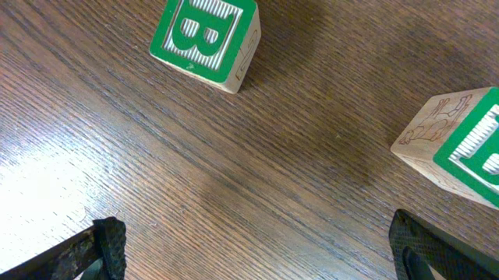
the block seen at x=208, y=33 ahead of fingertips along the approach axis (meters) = 0.02
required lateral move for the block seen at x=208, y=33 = left
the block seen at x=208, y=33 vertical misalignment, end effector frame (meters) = 0.07 up
